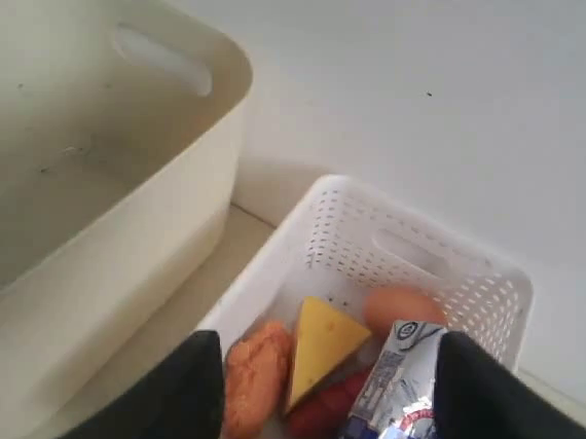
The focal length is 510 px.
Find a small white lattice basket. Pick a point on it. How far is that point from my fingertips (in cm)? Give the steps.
Where the fingertips would meet: pixel (333, 368), depth ≈ 12.0 cm
Small white lattice basket: pixel (339, 221), depth ≈ 34.2 cm
Forward = object depth − fingertip depth = 34.2 − 12.0 = 22.2 cm
Right of the fingertips ≈ 0.7 cm
Down from the fingertips ≈ -3.7 cm
Total distance = √(forward² + right² + down²) = √(22.2² + 0.7² + (-3.7)²) = 22.5 cm
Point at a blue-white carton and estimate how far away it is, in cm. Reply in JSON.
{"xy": [386, 422], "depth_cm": 25.2}
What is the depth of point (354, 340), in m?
0.315
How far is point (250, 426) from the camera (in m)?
0.279
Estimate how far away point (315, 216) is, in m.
0.330
